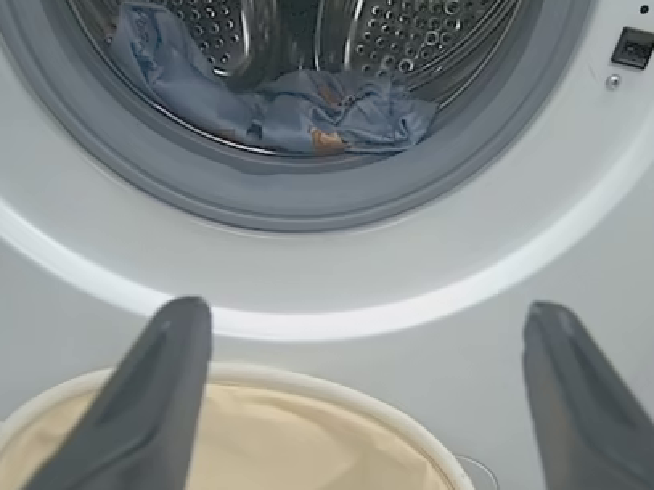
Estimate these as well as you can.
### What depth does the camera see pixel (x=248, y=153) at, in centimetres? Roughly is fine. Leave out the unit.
56

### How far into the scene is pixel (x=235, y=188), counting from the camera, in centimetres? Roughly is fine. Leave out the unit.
52

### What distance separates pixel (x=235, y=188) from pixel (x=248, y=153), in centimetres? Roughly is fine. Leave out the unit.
4

